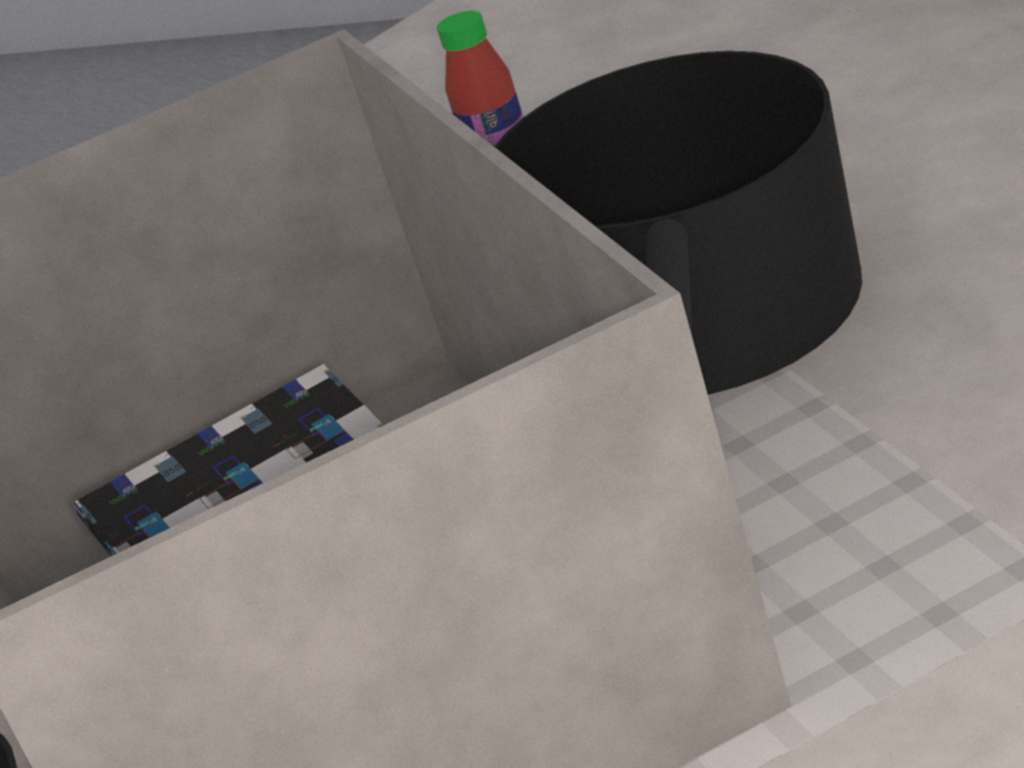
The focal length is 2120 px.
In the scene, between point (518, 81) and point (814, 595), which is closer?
point (814, 595)

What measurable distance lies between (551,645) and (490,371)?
32.0 cm

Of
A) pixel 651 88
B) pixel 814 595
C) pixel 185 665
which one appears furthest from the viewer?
pixel 651 88

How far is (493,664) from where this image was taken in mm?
868

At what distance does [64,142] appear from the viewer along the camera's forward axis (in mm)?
4194

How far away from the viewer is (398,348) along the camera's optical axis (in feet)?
4.10

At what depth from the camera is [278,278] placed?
3.936 feet

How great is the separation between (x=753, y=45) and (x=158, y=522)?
653 millimetres

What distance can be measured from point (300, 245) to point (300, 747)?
0.42 m

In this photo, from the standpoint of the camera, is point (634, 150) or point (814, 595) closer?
point (814, 595)

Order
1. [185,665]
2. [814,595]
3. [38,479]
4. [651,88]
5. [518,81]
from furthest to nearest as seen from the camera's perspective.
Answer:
[518,81]
[651,88]
[38,479]
[814,595]
[185,665]

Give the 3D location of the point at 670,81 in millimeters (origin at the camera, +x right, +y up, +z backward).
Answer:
(95, 182, -1278)

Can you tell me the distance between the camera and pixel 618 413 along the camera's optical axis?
842mm

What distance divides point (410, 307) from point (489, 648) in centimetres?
41.0

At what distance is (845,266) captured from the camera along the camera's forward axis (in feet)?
3.90

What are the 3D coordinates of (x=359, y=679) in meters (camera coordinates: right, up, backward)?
(-0.061, -0.118, -0.844)

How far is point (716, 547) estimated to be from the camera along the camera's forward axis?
35.05 inches

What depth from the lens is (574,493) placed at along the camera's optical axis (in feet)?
2.79

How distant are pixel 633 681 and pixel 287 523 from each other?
0.18 m

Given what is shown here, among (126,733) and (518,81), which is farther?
(518,81)

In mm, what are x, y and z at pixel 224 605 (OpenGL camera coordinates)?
(-109, -84, -805)

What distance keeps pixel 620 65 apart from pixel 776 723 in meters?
0.74

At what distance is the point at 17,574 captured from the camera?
3.948 feet
